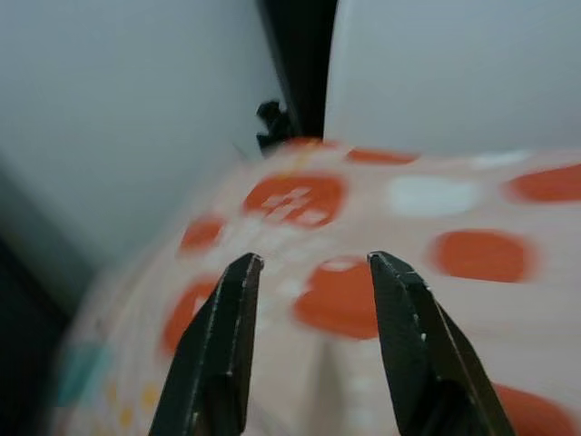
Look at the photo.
Prompt: Please report the distance between the lens and the spot at (280, 189). [centimeters]
Response: It's 33.4 cm away.

Prompt: how far away is the spot at (355, 99) from the camera in this shot
[centimeters]
Response: Maybe 42.4 cm.

Prompt: What is the true 3D distance from the spot at (332, 190) to the spot at (286, 188)? [centimeters]
Response: ~4.6 cm

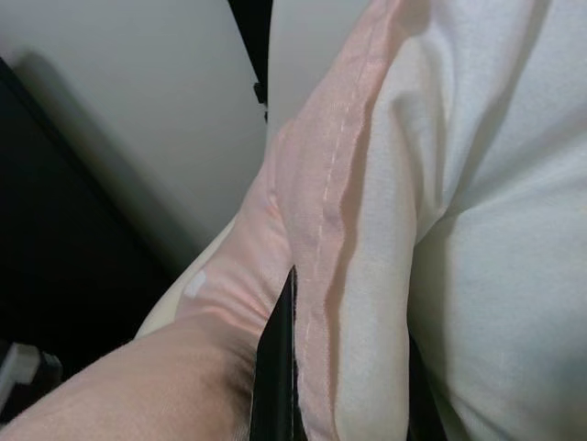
Prompt: Please report the distance between the lens and the spot at (403, 227). [centimeters]
Response: It's 6.6 cm away.

Prompt: how far away is the spot at (512, 73) from the camera in this shot
[centimeters]
Response: Maybe 7.0 cm.

Prompt: What is the true 3D distance from the spot at (403, 227) to the spot at (416, 162)? [centimeters]
Response: ~1.5 cm

